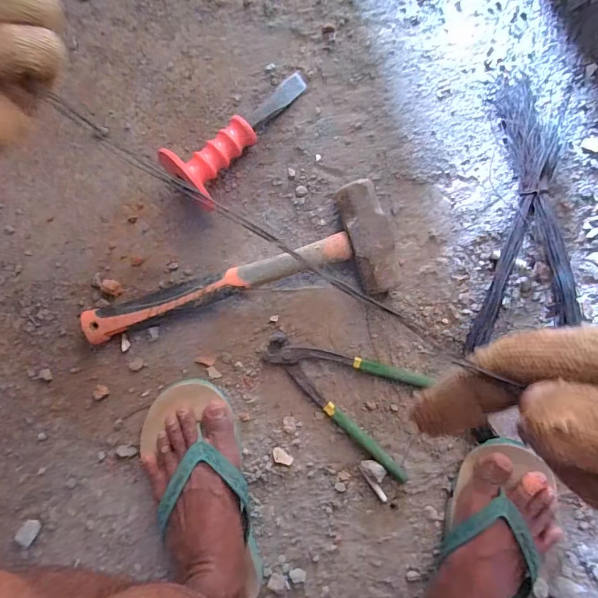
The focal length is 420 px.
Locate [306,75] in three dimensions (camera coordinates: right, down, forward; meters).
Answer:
(0.008, -0.246, 0.463)

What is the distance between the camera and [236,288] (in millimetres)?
452

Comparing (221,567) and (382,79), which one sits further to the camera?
(382,79)

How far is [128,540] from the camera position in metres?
0.495

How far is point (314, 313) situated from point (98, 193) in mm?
279

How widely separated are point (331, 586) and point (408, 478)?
159 mm

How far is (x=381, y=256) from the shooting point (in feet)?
1.448

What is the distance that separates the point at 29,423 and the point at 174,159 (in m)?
0.346

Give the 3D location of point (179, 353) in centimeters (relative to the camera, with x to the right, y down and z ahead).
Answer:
(-13.9, 6.4, 49.0)

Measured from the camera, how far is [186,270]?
48.3 cm

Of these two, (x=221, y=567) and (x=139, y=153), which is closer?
(x=221, y=567)

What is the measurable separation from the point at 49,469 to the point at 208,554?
22.1cm

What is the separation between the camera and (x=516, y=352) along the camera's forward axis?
15.4 centimetres

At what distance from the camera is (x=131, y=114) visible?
18.46 inches

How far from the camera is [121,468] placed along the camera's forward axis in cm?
49.2

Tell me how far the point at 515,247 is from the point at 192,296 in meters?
0.346

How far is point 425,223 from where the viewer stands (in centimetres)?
47.8

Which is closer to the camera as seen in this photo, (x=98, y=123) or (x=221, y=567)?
(x=221, y=567)

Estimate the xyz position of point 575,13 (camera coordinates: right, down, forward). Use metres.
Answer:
(0.292, -0.302, 0.445)

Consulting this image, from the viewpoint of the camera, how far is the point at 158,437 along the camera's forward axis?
45.9cm

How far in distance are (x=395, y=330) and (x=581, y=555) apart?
347 millimetres
